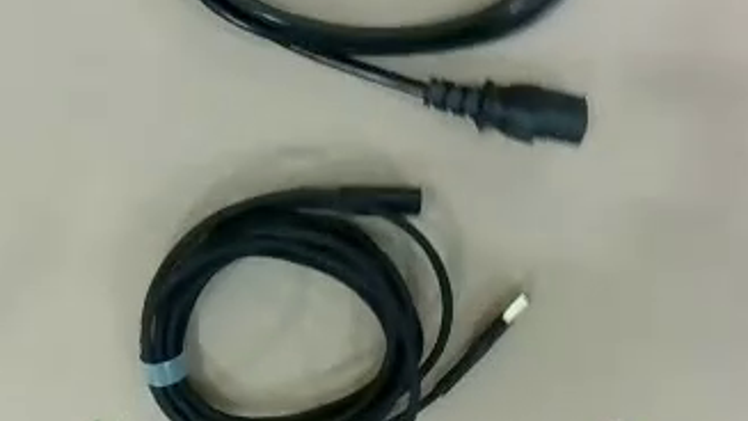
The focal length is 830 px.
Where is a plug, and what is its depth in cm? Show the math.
Location: (527, 113)
Opposite edges: (428, 106), (585, 117)
Size in the image = √((585 - 428)² + (117 - 106)²) = 157 px
Real size ≈ 6.1 cm
Depth = focal length · real size / size in the image = 830 · 6.1 / 157 = 32.2 cm
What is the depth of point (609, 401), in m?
0.371
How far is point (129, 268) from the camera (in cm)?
34.7
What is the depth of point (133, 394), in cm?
36.6
